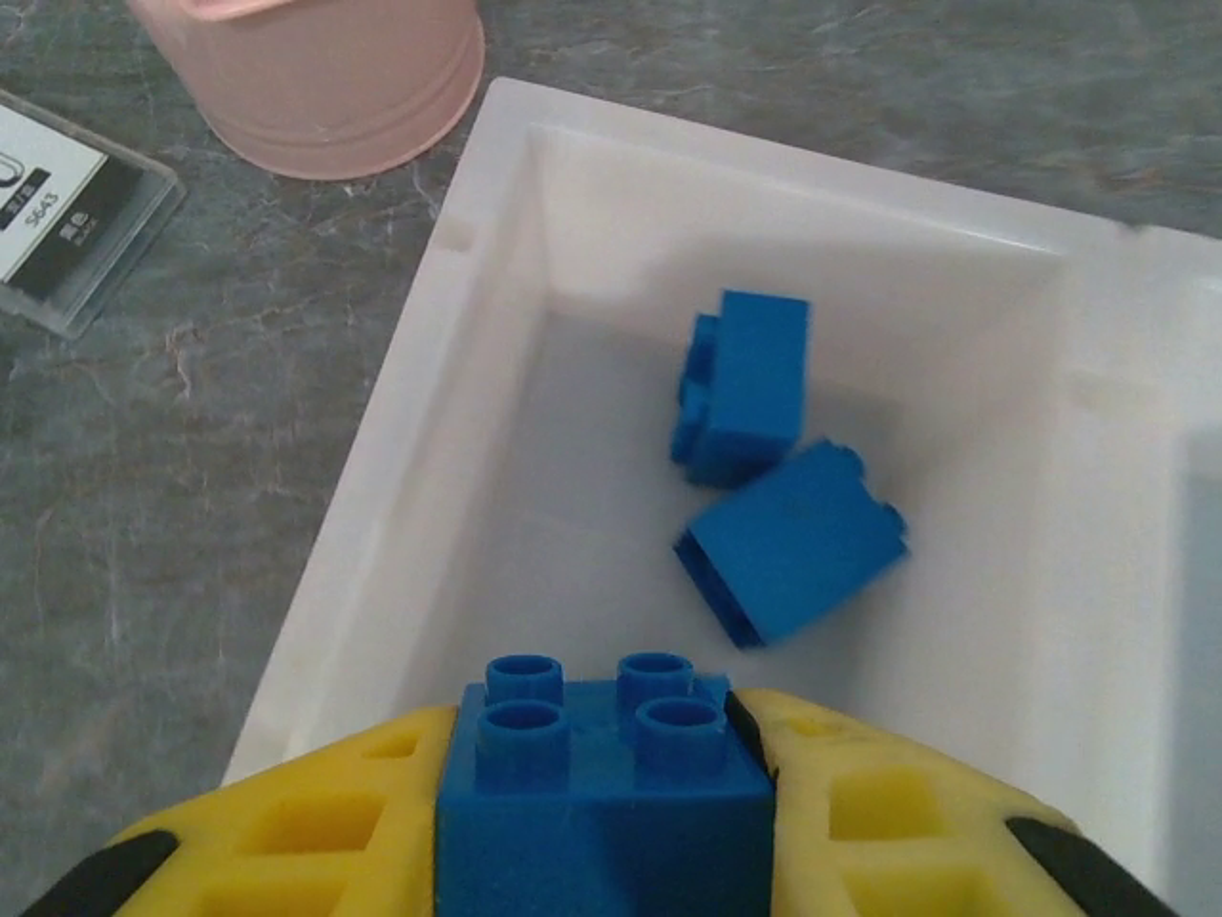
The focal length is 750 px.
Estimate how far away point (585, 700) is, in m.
0.090
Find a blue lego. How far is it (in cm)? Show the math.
Position in the image: (596, 765)
Endpoints: (440, 785), (772, 785)
Span in pixels = 772 - 440 = 332 px
Actual span: about 3.1 cm
Depth = focal length * actual span / span in pixels = 750 * 3.1 / 332 = 7.0 cm
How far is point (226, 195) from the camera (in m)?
0.223
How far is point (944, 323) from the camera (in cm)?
15.6
